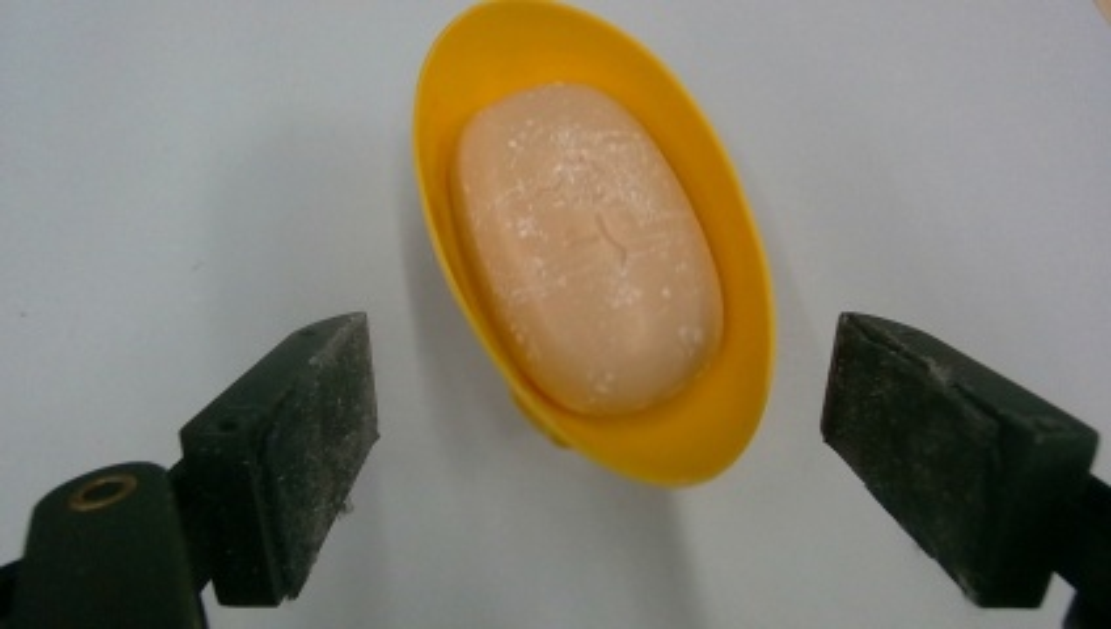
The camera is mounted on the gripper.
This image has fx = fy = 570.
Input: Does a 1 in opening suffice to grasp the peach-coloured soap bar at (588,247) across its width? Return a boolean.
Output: False
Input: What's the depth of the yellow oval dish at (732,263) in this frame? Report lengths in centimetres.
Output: 14.5 cm.
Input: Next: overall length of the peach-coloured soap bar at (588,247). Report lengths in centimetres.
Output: 8.6 cm.
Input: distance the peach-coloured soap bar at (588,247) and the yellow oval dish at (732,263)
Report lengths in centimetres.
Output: 4.0 cm.
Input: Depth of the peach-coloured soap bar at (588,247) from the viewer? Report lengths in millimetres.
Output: 132 mm.
